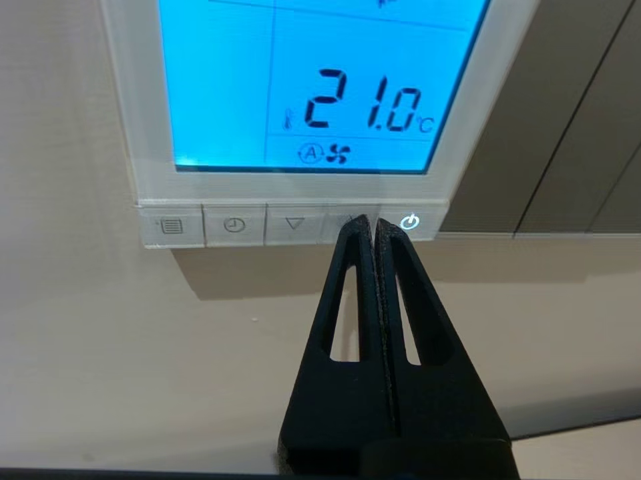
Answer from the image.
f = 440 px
farther of pixel (137, 439) and pixel (117, 253) = pixel (137, 439)
pixel (372, 95) camera range (centimetres) = 10
depth to the lit power key (centimetres) = 13
